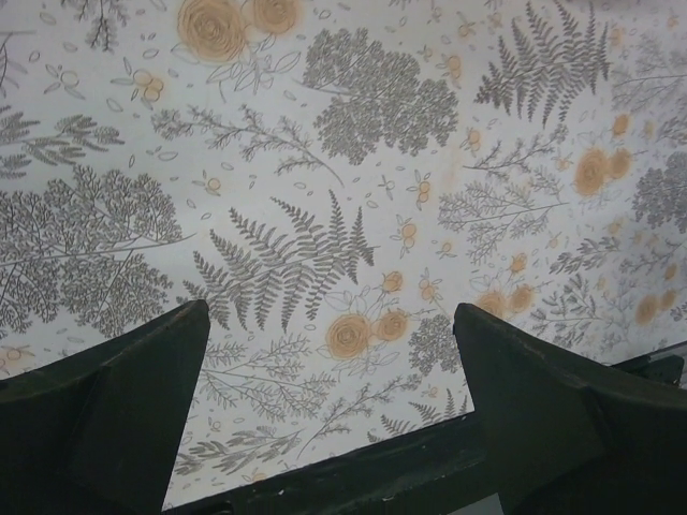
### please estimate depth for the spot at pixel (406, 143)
32.0 cm

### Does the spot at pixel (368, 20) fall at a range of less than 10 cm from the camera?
Nope

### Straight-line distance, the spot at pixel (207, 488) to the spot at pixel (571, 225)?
40.8 cm

